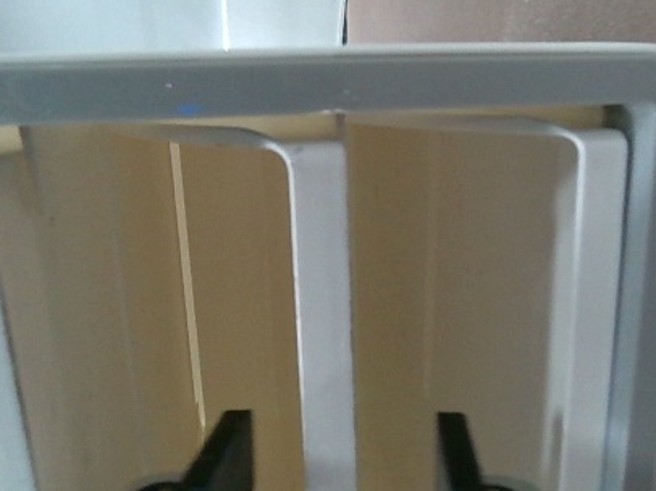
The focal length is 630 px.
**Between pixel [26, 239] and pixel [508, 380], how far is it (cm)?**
13.7 centimeters

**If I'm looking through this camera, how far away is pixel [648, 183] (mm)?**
138 millimeters

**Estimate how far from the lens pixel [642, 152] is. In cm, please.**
13.7 centimeters

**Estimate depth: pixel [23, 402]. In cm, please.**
12.8 centimeters

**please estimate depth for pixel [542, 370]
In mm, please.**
170 millimeters

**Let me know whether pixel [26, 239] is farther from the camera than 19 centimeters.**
No

